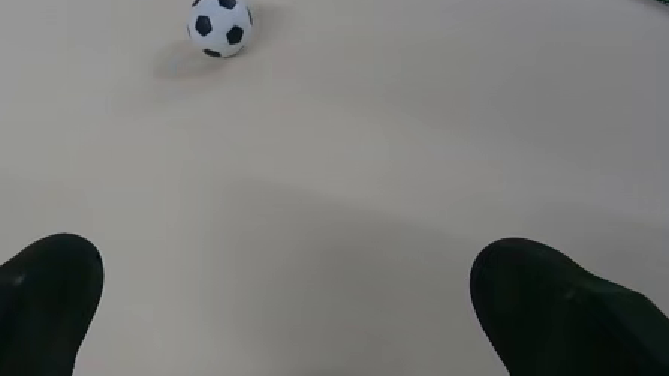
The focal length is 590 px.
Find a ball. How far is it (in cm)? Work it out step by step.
Location: (220, 24)
Edge pixels: (187, 25), (253, 25)
Span in pixels = 253 − 187 = 66 px
Actual span ≈ 2.4 cm
Depth = focal length × actual span ÷ span in pixels = 590 × 2.4 ÷ 66 = 21.5 cm
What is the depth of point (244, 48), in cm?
21.5
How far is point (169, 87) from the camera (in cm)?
21.0
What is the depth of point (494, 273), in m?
0.097
